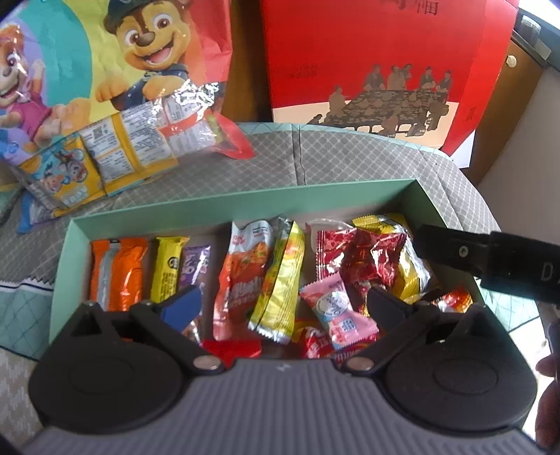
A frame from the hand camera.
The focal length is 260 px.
The cartoon snack bag at x=116, y=70 is at a depth of 204 mm.
Along the camera's viewing axis, the green box at x=242, y=201 is 242 mm out.
The distance from the camera to the red gift bag at x=378, y=60 is 296 mm.
Relative to the camera, the pink candy packet at x=336, y=312 sits at a depth of 199 mm.
